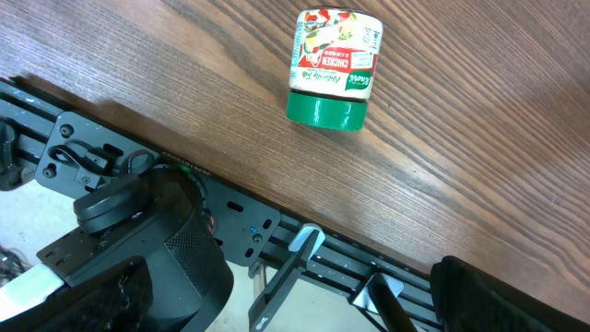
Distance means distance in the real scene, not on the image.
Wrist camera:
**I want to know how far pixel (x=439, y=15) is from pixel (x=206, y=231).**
27.9 centimetres

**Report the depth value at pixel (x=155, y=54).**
25.1 centimetres

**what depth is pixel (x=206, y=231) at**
15.7 centimetres

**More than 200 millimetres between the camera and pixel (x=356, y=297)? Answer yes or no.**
yes

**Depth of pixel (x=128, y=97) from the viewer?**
25.8 centimetres

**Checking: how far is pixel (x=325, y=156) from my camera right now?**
30.2 centimetres

